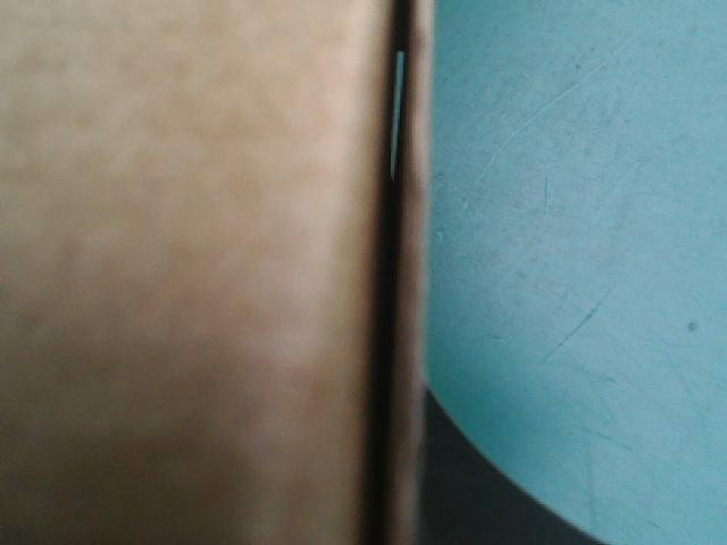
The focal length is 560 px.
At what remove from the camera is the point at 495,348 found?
8.99 inches

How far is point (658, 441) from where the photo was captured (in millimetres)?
213

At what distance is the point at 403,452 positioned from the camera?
0.083m

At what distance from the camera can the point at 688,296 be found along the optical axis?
0.714 ft

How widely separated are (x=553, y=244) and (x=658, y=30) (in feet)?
0.328

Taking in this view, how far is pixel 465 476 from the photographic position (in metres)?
0.075

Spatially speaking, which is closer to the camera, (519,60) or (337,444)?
(337,444)

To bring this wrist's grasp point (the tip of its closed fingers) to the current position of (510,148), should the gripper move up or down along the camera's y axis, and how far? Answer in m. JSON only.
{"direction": "up", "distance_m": 0.074}

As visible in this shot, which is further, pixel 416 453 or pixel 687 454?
pixel 687 454

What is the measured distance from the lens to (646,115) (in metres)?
0.230

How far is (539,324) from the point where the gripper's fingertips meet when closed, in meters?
0.125

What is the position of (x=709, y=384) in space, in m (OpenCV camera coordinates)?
(0.130, 0.052, 0.212)

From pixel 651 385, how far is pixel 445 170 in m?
0.116

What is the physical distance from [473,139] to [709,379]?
130 millimetres

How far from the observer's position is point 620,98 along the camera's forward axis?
0.234 m

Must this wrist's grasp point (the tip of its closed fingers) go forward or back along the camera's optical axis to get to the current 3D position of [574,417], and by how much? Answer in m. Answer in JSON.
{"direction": "forward", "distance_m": 0.097}

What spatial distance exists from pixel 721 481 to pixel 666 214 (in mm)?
101

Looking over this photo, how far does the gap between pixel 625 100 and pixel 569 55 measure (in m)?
0.030

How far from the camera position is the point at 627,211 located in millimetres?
226

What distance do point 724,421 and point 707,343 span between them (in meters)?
0.029

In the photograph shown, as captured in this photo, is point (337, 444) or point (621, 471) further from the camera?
point (621, 471)

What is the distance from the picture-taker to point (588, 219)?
0.229 metres

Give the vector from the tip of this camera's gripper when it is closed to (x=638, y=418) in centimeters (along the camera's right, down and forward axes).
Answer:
(10.4, 3.3, 9.3)

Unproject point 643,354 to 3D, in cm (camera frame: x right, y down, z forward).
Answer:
(10.8, 4.2, 21.8)

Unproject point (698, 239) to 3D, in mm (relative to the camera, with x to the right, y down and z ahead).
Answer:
(130, -3, 220)
